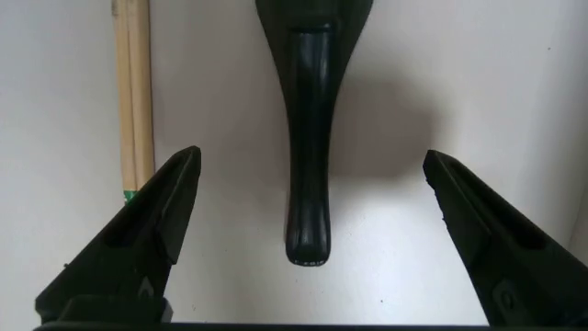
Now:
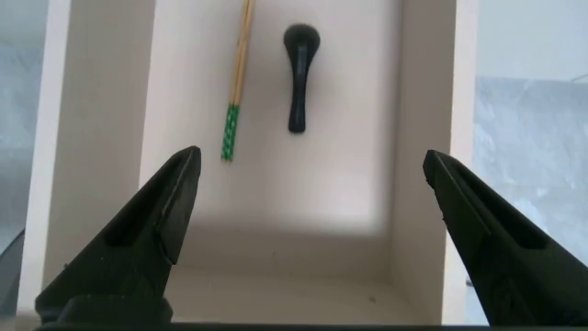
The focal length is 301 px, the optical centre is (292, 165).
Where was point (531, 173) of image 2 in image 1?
out of view
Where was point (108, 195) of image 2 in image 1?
out of view
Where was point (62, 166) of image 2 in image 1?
out of view
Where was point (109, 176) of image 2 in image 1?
out of view
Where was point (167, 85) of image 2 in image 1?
out of view
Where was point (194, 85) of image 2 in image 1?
[28, 122]
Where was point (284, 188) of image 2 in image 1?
out of view
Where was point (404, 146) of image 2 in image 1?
out of view
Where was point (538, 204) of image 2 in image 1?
out of view
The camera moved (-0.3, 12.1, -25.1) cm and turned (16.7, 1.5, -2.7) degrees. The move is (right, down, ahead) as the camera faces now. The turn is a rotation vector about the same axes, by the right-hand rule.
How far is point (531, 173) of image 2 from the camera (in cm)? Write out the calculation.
Match in image 1: out of view, so can't triangulate
Depth by eye ≈ 74.2 cm
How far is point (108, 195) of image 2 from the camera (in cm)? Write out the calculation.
Match in image 1: out of view, so can't triangulate
Depth by eye ≈ 32.8 cm
